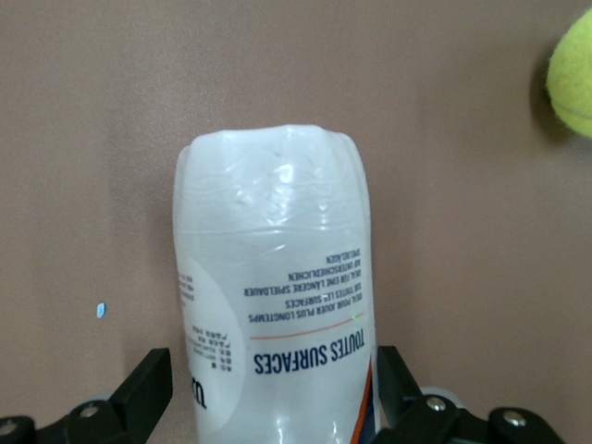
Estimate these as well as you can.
Operator: Which way, left or right, is the wrong direction to pan the camera to centre the ball @ x=573, y=74?
A: right B: left
Robot: B: left
Operator: Sliding the ball @ x=573, y=74 straight sideways in the image until it meets the can @ x=277, y=277, which direction would it travel: right or left?
A: right B: left
Robot: B: left
